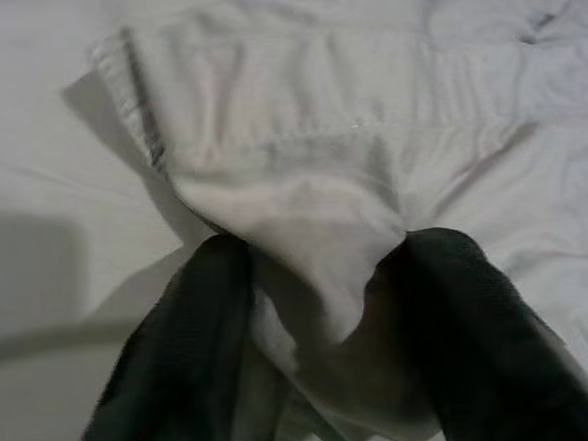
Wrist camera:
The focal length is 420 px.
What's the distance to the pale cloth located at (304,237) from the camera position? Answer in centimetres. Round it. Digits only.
8

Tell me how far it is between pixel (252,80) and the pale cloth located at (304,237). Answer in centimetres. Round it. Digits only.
4

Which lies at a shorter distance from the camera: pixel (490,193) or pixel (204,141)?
pixel (204,141)

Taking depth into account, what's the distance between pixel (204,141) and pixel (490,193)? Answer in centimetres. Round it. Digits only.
8

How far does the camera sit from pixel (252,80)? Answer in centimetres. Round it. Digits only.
9

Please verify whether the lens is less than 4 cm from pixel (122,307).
no

